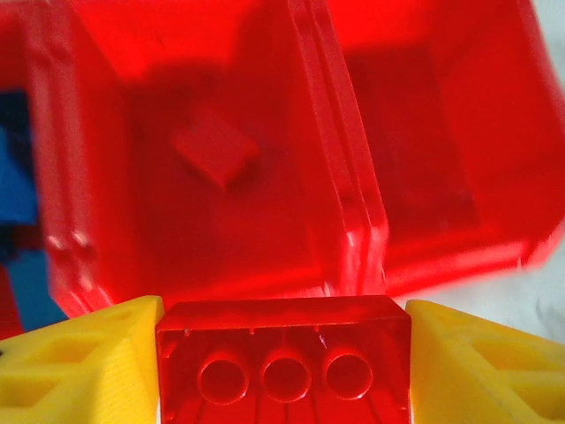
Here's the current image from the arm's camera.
How far from the camera would you say point (x=266, y=37) is?
around 19.7 cm
Estimate how far from the lens the red brick at (x=282, y=329) is.
around 8.3 cm
Let me know whether point (x=284, y=381) is farther from the camera than 5 cm.
yes
What is the true 3D distance from the red brick at (x=282, y=329) to point (x=108, y=277)?
around 9.3 cm
Which object lies further away from the lens, point (x=108, y=277) or point (x=96, y=114)?
point (x=96, y=114)
Find out if point (x=276, y=162) is farther than 40 cm from the camera
no
Find the depth of point (x=542, y=256).
around 19.9 cm
Point (x=167, y=102): more than 55 cm from the lens or not?
no
